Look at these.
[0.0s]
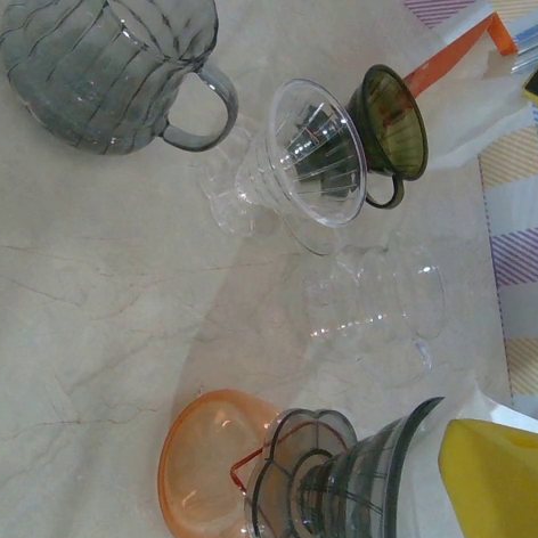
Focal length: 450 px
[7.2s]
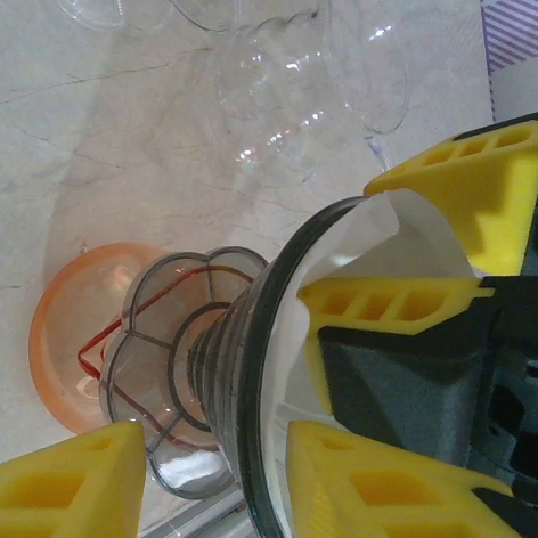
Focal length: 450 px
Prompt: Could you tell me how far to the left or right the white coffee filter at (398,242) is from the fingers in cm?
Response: right 5.0 centimetres

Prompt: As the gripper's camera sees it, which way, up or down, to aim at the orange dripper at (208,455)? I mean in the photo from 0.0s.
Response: down

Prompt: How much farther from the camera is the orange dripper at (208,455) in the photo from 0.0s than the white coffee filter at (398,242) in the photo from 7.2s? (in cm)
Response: 18.2 centimetres

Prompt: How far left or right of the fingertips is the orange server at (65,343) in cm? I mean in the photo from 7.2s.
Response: left 7.5 centimetres

